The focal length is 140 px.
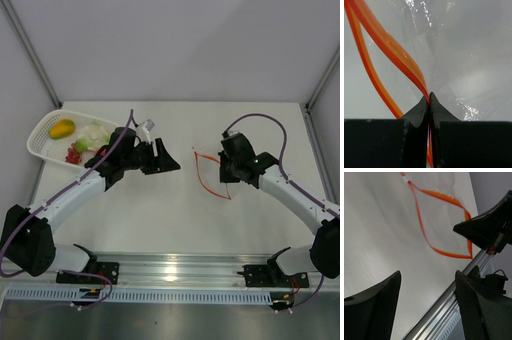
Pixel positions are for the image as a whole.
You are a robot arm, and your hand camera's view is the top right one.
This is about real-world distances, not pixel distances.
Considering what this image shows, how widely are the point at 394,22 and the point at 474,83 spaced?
193mm

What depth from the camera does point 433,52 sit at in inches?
10.26

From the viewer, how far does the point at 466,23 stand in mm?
238

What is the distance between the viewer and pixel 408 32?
257 millimetres

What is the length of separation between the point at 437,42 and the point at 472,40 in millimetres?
64

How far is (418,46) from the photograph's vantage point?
0.26 m

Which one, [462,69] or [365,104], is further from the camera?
[365,104]

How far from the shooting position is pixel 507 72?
0.823ft

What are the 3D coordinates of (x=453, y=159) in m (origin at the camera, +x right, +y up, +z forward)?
(0.006, -0.016, 0.029)

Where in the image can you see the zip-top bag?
(483, 52)

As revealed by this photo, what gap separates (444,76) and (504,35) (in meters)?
0.13

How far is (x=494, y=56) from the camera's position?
0.808ft

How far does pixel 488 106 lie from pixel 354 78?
11.51 inches

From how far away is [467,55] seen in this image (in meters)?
0.25

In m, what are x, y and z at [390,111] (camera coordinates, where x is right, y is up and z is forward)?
(-0.085, -0.062, 0.314)

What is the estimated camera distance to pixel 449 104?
0.29 meters

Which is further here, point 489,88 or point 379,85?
point 379,85

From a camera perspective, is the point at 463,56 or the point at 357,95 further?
the point at 357,95
